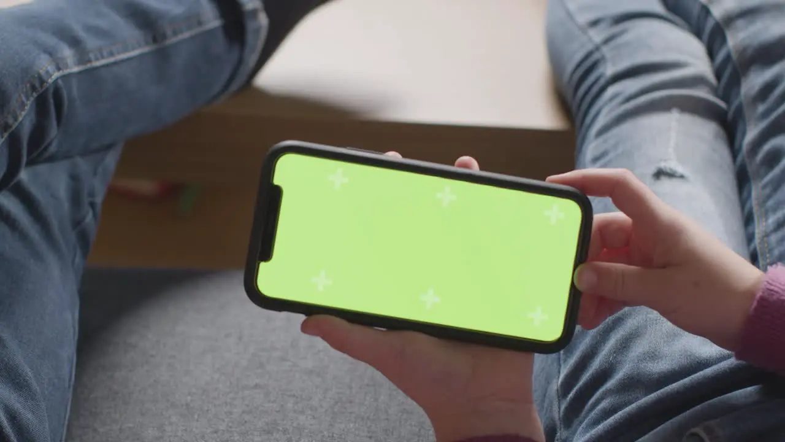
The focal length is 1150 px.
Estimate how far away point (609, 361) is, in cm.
56.9
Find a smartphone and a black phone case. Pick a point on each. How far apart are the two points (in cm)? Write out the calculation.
Smartphone: at (417, 248), depth ≈ 53.3 cm
Black phone case: at (416, 167), depth ≈ 51.7 cm
Difference in the image plane ≈ 3.7 cm
Depth difference = 53.3 − 51.7 = 1.6 cm
Distance = √(difference in the image plane² + depth difference²) = √(3.7² + 1.6²) = 4.0 cm
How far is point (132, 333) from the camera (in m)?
0.653
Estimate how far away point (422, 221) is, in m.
0.529
